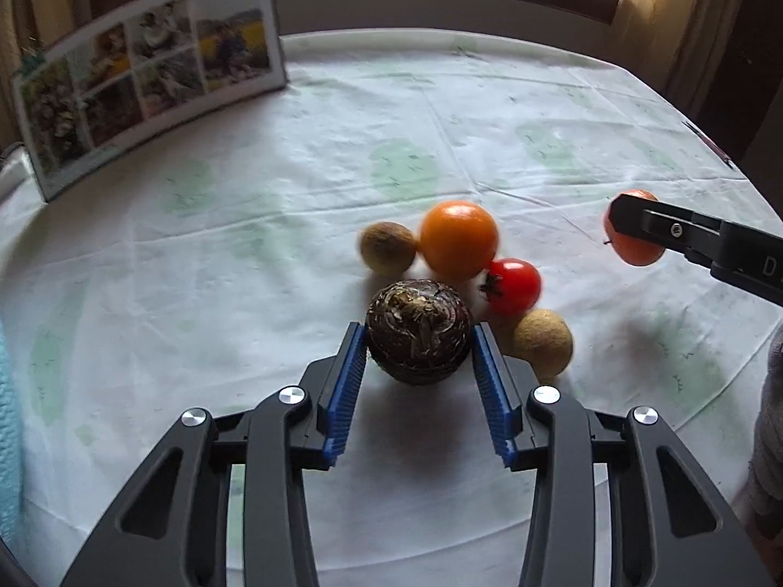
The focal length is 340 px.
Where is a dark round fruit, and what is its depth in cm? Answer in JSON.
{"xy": [418, 323], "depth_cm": 10.5}
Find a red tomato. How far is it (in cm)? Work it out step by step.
Pixel: (512, 286)
Endpoints: (501, 313), (523, 261)
Apparent size = √((523 - 501)² + (313 - 261)²) = 56 px
Physical size ≈ 2.5 cm
Distance from the camera = focal length · physical size / apparent size = 340 · 2.5 / 56 = 15.2 cm
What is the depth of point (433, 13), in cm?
57.5
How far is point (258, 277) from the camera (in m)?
0.154
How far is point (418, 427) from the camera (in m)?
0.117
